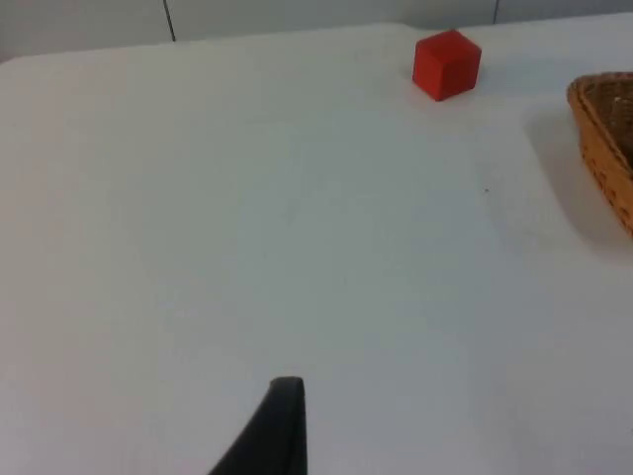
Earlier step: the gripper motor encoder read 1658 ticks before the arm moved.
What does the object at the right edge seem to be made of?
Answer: Woven wicker or similar fibre
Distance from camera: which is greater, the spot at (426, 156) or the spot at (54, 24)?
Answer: The farther one is the spot at (54, 24).
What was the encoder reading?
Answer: 1658 ticks
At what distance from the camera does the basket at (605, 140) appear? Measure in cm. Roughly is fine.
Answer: The depth is 50 centimeters.
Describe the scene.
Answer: A mostly empty white tabletop has a red cube near its far edge. Part of a brown woven basket shows at the right, and a dark pointed shape, likely part of the gripper, sticks up from the bottom edge.
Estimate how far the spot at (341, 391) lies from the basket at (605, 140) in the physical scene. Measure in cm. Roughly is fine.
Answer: Roughly 30 centimeters in a straight line.
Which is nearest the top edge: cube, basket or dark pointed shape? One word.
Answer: Cube
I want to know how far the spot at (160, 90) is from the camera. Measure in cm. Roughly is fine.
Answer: The camera is 67 centimeters from the spot at (160, 90).
